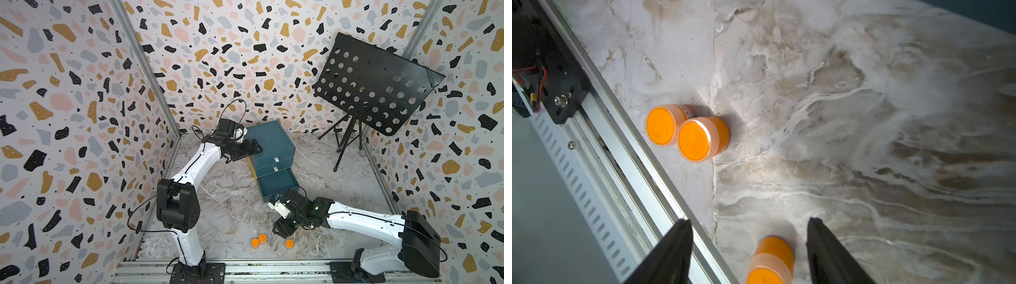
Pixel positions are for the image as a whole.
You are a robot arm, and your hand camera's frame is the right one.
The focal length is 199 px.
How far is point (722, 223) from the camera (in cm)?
19.0
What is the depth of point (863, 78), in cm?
14.8
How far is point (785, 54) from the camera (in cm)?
16.5
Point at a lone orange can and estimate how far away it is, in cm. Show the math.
Location: (772, 264)
Endpoints: (750, 263), (793, 267)
Apparent size = √((793 - 750)² + (267 - 263)²) = 43 px
Actual size ≈ 3.4 cm
Depth = focal length × actual size / apparent size = 199 × 3.4 / 43 = 15.7 cm
